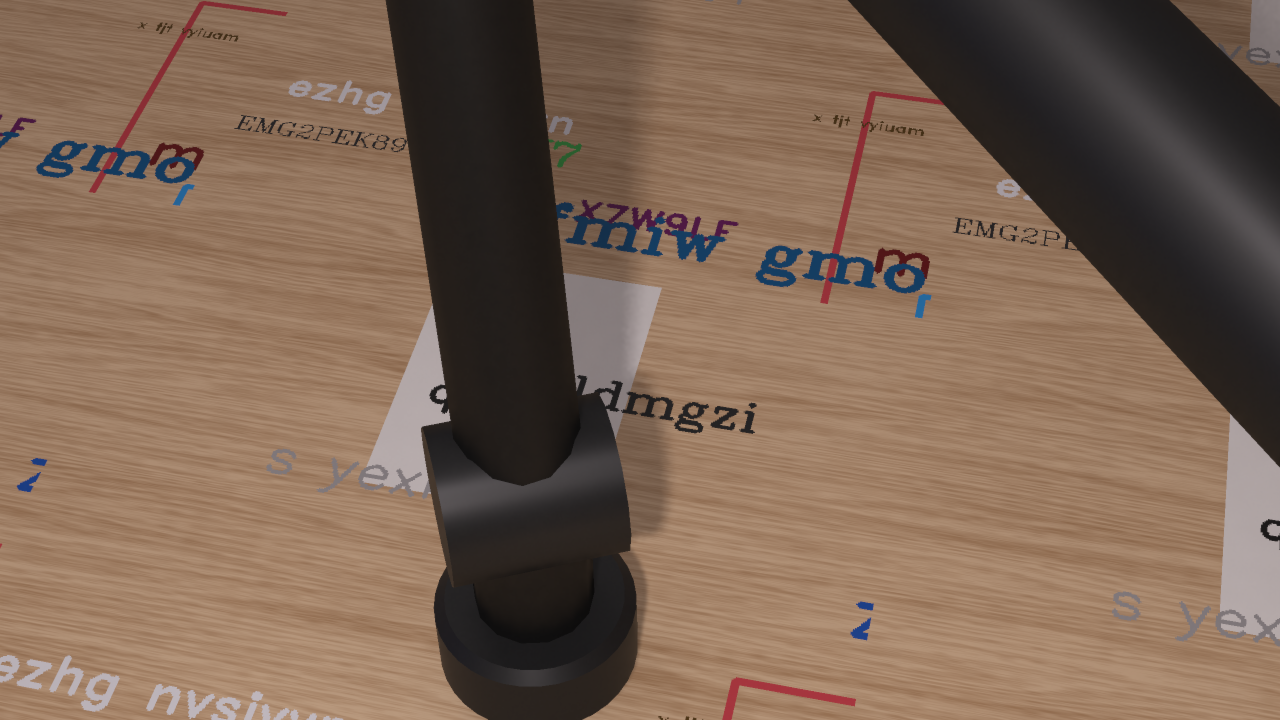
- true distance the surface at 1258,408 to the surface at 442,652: 0.440 meters
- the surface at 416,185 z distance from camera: 0.615 meters
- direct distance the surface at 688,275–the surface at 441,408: 0.123 meters
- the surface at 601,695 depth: 0.730 meters
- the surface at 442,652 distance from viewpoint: 0.733 meters
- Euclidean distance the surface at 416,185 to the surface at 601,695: 0.210 meters
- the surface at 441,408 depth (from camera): 0.836 meters
